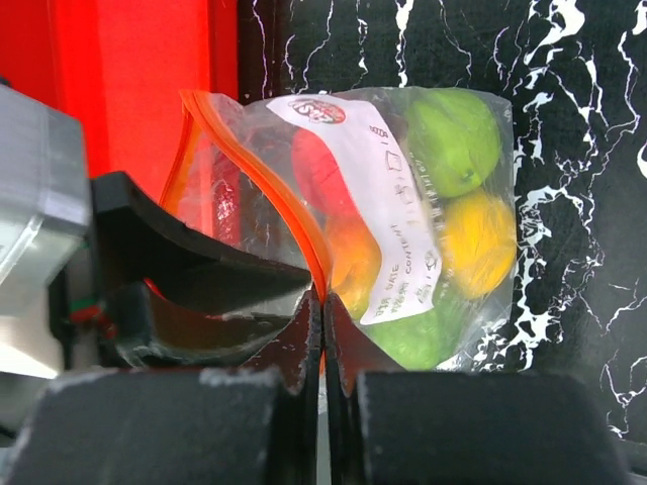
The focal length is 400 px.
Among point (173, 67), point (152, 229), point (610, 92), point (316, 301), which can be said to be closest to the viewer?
point (316, 301)

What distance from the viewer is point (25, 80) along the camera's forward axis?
44.8 centimetres

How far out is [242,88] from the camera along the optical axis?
15.97 inches

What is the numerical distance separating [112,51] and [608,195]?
0.53m

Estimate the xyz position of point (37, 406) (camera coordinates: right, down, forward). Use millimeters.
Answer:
(-24, 13, 33)

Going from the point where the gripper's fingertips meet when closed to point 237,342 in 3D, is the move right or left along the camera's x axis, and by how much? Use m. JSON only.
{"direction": "left", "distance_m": 0.037}

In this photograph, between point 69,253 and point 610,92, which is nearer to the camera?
point 69,253

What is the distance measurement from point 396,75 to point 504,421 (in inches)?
14.46

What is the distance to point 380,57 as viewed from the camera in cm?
35.5

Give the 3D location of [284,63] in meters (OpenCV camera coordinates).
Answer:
(-0.042, -0.180, 0.386)

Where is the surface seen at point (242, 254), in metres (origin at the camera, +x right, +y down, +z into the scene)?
(-0.043, 0.004, 0.198)

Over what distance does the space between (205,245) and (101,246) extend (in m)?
0.05

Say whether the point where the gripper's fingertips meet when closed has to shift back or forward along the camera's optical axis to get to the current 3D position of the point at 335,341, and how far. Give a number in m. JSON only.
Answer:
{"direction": "back", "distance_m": 0.054}

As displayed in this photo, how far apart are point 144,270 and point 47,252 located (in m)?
0.08

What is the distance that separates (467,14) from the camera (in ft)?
1.07

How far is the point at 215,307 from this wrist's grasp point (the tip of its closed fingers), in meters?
0.09

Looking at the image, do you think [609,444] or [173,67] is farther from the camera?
[173,67]

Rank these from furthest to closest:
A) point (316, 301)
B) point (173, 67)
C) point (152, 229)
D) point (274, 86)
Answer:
point (173, 67), point (274, 86), point (152, 229), point (316, 301)

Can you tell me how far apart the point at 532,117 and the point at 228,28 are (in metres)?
0.28

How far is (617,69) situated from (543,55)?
5.4cm

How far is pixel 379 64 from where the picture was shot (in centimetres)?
35.6

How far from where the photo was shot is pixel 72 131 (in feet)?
0.33

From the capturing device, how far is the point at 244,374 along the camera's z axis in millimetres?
40

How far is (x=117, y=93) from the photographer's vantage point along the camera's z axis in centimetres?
45.8

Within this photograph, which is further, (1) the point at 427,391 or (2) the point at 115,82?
(2) the point at 115,82

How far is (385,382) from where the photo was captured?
38 millimetres

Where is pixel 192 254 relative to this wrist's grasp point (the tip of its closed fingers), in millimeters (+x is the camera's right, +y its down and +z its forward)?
(-57, -16, 22)
